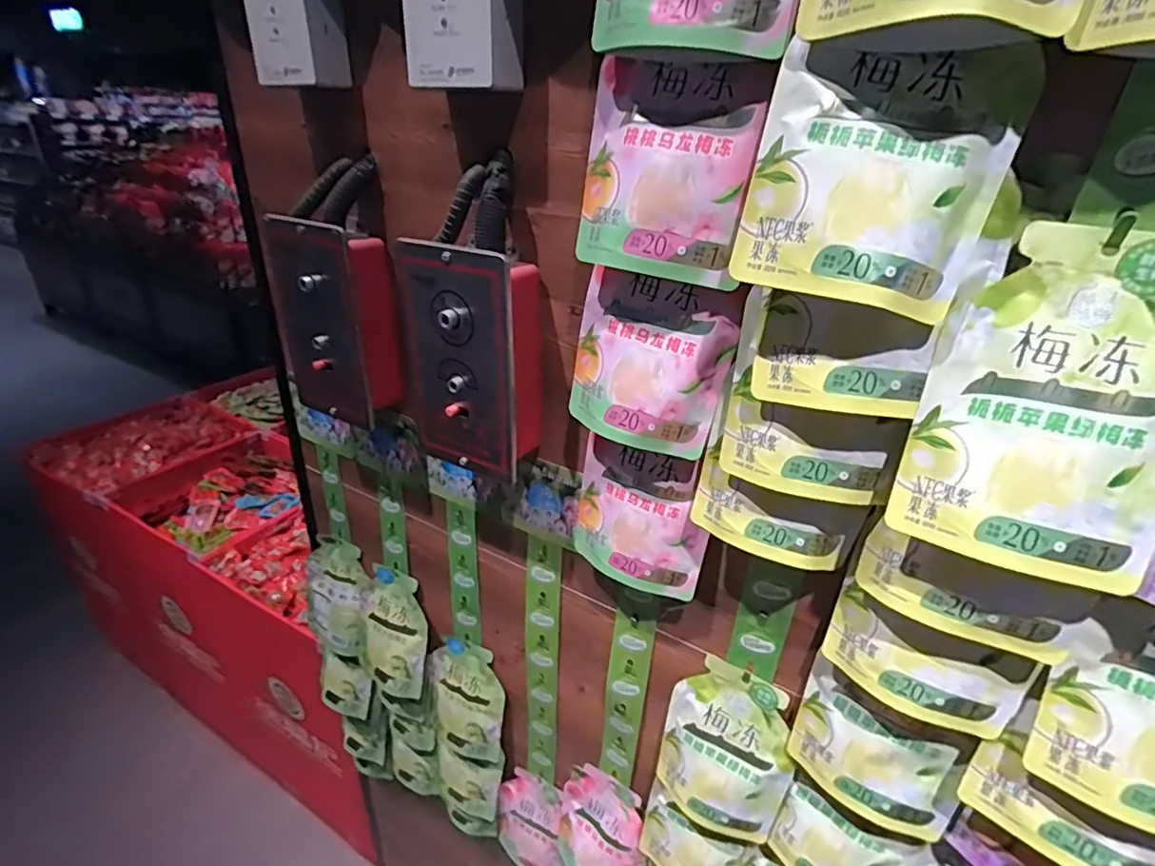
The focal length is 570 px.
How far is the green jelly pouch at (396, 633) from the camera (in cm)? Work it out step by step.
Opposite edges: (400, 573), (390, 696)
True size ~ 18.9 cm
Size in pixels = sqrt((400 - 390)**2 + (696 - 573)**2) = 123 px
Distance from the camera = focal length * true size / size in pixels = 570 * 18.9 / 123 = 87.6 cm
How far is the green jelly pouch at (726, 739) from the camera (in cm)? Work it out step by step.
Opposite edges: (757, 677), (695, 823)
True size ~ 16.2 cm
Size in pixels = sqrt((757 - 695)**2 + (823 - 677)**2) = 159 px
Distance from the camera = focal length * true size / size in pixels = 570 * 16.2 / 159 = 58.1 cm
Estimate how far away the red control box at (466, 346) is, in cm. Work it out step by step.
Opposite edges: (472, 247), (471, 470)
True size ~ 21.2 cm
Size in pixels = sqrt((472 - 471)**2 + (470 - 247)**2) = 223 px
Distance from the camera = focal length * true size / size in pixels = 570 * 21.2 / 223 = 54.2 cm
